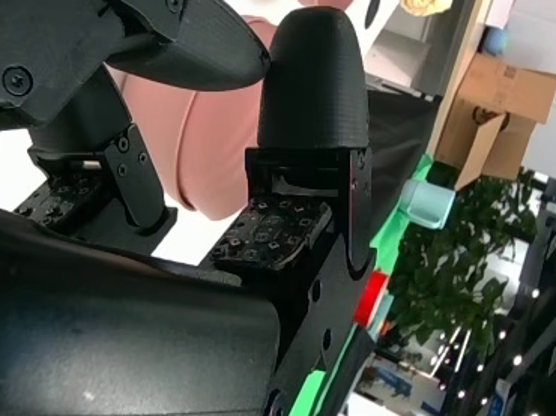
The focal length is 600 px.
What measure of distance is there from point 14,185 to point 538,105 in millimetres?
1924

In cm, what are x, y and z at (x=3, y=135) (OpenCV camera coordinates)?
(-12.3, -3.3, 26.7)

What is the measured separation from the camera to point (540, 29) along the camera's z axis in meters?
1.99

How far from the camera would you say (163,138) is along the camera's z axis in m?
0.33

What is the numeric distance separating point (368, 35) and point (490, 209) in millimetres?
3140

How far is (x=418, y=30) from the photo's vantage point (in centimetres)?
183.4

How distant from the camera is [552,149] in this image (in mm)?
2311

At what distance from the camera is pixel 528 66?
209.2 cm

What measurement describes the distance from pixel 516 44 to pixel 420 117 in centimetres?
117.5

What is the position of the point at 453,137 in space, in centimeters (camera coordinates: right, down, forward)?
(61.7, -25.0, 206.5)

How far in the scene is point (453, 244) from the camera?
3.83 m

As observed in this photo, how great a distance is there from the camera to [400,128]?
109.9 centimetres

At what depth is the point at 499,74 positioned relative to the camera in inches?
77.21

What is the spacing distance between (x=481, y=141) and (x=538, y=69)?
39.2cm

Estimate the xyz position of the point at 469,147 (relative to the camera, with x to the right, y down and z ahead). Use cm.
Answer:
(67.9, -21.4, 207.4)

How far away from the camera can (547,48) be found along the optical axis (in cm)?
202.6

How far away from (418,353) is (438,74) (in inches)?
126.17
